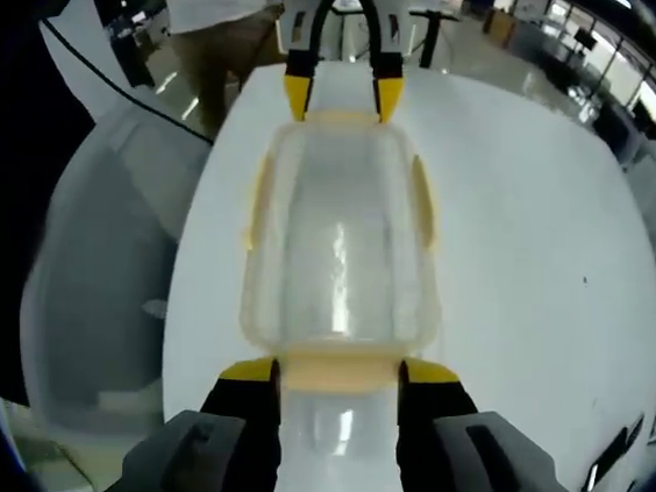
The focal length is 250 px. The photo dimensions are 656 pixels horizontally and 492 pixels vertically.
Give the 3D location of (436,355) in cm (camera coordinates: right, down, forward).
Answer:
(10.6, 10.7, 20.8)

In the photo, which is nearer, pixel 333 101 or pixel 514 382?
pixel 514 382

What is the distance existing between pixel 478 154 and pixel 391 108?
22.8 cm

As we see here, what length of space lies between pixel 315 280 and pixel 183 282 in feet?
0.555

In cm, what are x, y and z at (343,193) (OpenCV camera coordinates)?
(1.4, -4.6, 21.4)

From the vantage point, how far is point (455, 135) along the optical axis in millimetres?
325

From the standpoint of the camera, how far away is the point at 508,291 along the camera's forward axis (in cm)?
22.7

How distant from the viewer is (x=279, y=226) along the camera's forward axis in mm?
208

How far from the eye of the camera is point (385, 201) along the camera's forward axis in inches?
8.39

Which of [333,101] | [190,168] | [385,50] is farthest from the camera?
[333,101]

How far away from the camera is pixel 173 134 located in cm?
27.5

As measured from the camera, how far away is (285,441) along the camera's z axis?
0.180 metres

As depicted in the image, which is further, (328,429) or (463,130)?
(463,130)

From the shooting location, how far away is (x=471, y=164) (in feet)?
0.985

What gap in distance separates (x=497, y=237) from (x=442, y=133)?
0.605ft

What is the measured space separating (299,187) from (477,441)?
0.706 ft

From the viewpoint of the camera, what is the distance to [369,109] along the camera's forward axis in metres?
0.349

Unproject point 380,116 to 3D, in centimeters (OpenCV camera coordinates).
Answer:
(4.2, -10.5, 17.7)

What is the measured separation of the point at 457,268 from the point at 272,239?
193 mm

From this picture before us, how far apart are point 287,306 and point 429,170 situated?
246 millimetres

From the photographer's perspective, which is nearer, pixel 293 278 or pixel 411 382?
pixel 411 382

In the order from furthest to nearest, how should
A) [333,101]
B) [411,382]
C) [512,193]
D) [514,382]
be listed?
1. [333,101]
2. [512,193]
3. [514,382]
4. [411,382]

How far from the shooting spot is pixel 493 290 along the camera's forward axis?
229mm
